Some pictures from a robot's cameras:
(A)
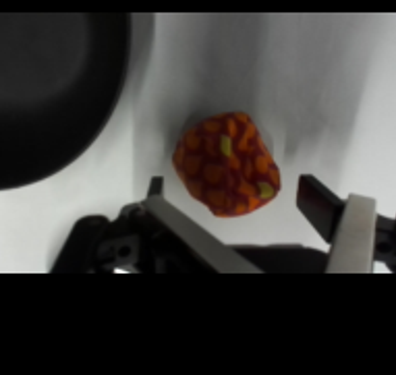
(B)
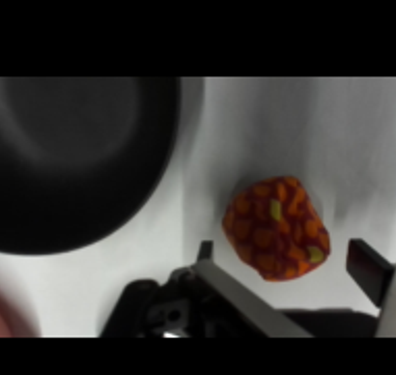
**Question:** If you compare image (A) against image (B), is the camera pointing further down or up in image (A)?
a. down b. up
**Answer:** a

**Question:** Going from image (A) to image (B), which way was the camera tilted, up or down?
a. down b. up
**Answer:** b

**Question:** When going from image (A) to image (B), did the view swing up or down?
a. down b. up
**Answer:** b

